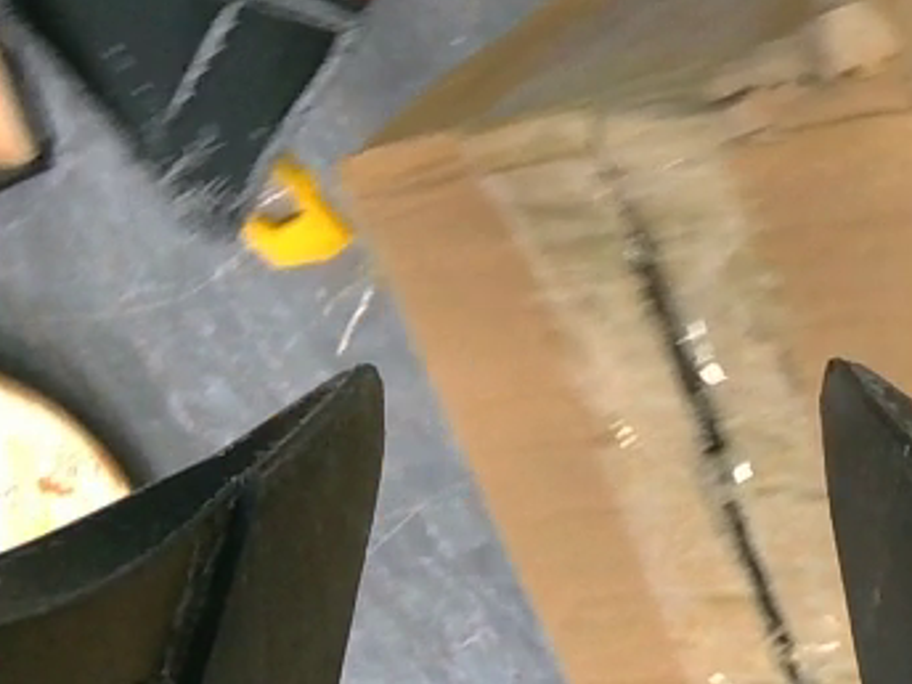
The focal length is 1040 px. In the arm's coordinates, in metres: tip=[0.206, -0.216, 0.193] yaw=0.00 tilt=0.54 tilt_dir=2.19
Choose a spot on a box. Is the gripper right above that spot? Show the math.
Box: at (735, 165)
Going straight down, the gripper lands at: (681, 255)
Gap right in the picture ≈ 0.009 m
Gap up in the picture ≈ 0.018 m
Picture right, in the arm's axes = (cos(yaw), sin(yaw)) = (cos(0.00), sin(0.00)) = (1.000, 0.000)
Picture up, in the arm's axes = (-sin(yaw), cos(yaw)) = (0.000, 1.000)
Move = gap right × picture right + gap up × picture up = 0.009 × (1.000, 0.000) + 0.018 × (0.000, 1.000) = (0.009, 0.018) m
Goal = tip + move = (0.206, -0.216) + (0.009, 0.018) = (0.215, -0.198) m
Length of the move = √(0.009² + 0.018²) = 0.02012 m
Lined up (within 0.02 m)? 0.02012 ≥ 0.02, so no
